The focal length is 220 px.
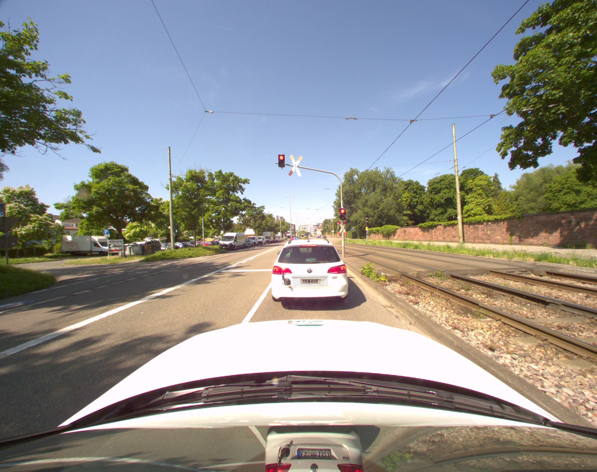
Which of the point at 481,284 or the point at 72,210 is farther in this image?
the point at 72,210

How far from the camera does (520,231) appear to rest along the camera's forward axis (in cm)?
1515

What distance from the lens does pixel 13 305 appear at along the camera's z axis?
6092mm

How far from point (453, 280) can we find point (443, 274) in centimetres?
46

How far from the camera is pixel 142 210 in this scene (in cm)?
2613

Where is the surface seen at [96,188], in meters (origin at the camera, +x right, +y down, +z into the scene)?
(-18.51, -4.12, 20.05)

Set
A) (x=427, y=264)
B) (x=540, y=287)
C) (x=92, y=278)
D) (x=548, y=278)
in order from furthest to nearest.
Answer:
(x=92, y=278) > (x=427, y=264) > (x=548, y=278) > (x=540, y=287)

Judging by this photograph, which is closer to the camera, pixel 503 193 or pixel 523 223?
pixel 523 223

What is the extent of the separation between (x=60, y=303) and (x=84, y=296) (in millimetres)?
639

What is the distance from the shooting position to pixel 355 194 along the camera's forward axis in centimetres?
5470

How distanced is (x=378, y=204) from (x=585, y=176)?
39.3 m

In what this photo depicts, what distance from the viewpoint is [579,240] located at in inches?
462

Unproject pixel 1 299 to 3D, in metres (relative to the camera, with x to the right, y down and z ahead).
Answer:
(-9.71, 2.06, 7.19)

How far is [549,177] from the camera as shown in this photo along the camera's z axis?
58.5m

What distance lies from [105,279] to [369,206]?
50198mm

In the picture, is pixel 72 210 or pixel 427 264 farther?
pixel 72 210

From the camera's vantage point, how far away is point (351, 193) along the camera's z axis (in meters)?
55.1

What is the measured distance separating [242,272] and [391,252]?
1086 cm

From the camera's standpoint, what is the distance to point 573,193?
156 feet

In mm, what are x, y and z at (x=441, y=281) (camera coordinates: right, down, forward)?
(3872, 1280, 6239)

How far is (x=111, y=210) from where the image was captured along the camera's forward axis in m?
24.8

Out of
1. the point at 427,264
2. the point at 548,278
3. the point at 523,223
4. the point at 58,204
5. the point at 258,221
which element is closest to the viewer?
the point at 548,278

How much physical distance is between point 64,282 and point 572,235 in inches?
1017
